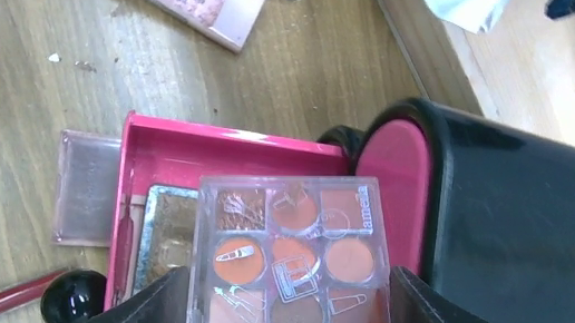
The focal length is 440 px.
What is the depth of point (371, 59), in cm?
35.2
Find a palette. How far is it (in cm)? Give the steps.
Location: (290, 270)
Opposite edges: (193, 264), (387, 260)
Apparent size = sqrt((387 - 193)**2 + (264 - 260)**2) = 194 px
Physical size ~ 6.6 cm
Distance from the camera = focal length * physical size / apparent size = 440 * 6.6 / 194 = 15.0 cm
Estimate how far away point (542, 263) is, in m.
0.168
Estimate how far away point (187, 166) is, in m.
0.218
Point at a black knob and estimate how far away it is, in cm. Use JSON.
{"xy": [72, 300], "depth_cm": 18.7}
